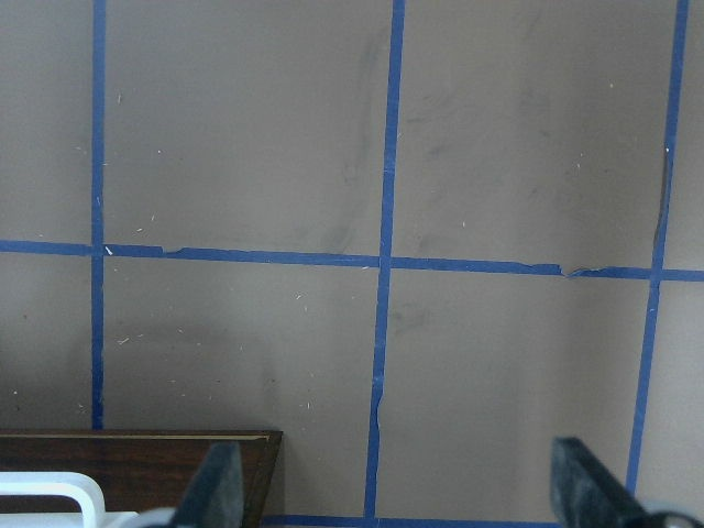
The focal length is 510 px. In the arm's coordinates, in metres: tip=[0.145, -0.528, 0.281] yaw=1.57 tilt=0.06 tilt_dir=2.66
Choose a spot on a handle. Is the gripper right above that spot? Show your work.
Handle: pixel (77, 486)
Spot straight below the gripper: (361, 316)
Error right in the image ≈ -0.162 m
Error up in the image ≈ -0.065 m
Image right, in the arm's axes = (cos(yaw), sin(yaw)) = (cos(1.57), sin(1.57)) = (0.001, 1.000)
Image up, in the arm's axes = (-sin(yaw), cos(yaw)) = (-1.000, 0.001)
Move = error right × image right + error up × image up = -0.162 × (0.001, 1.000) + (-0.065) × (-1.000, 0.001) = (0.065, -0.162) m
Target = tip + move = (0.145, -0.528) + (0.065, -0.162) = (0.210, -0.690) m
Distance to move = √(0.065² + (-0.162)²) = 0.175 m
Lined up (within 0.02 m)? 0.175 ≥ 0.02, so no
